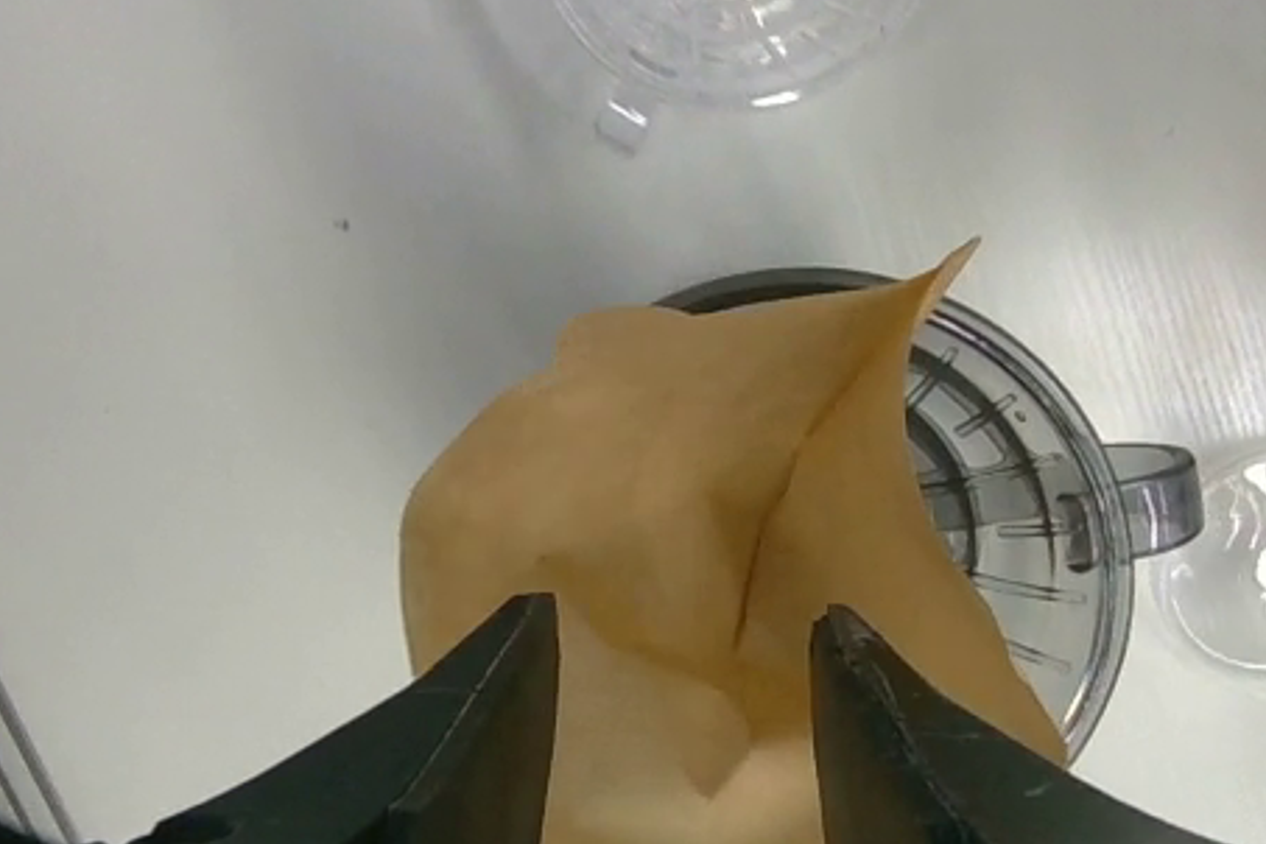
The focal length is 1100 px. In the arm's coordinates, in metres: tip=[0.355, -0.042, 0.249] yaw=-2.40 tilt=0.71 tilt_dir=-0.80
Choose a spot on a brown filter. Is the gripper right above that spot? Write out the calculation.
Brown filter: pixel (702, 479)
Going straight down, the gripper lands at: (689, 555)
Error right in the picture ≈ 0.003 m
Error up in the picture ≈ 0.015 m
Picture right, in the arm's axes = (cos(yaw), sin(yaw)) = (cos(-2.40), sin(-2.40)) = (-0.737, -0.675)
Picture up, in the arm's axes = (-sin(yaw), cos(yaw)) = (0.675, -0.737)
Move = error right * picture right + error up * picture up = 0.003 * (-0.737, -0.675) + 0.015 * (0.675, -0.737) = (0.008, -0.013) m
Target = tip + move = (0.355, -0.042) + (0.008, -0.013) = (0.363, -0.055) m
Distance to move = sqrt(0.008^2 + (-0.013)^2) = 0.015 m
Lined up (within 0.02 m)? 0.015 < 0.02, so yes
